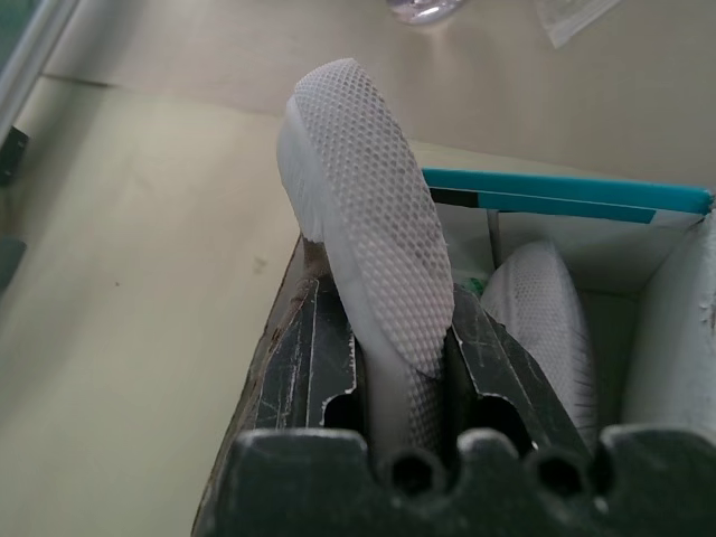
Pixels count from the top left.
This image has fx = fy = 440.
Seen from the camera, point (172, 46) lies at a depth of 37.7 centimeters.
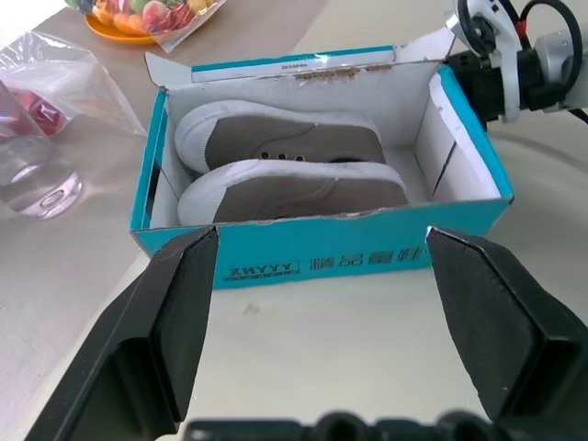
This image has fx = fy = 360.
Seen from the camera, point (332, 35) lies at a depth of 42.6 centimeters.
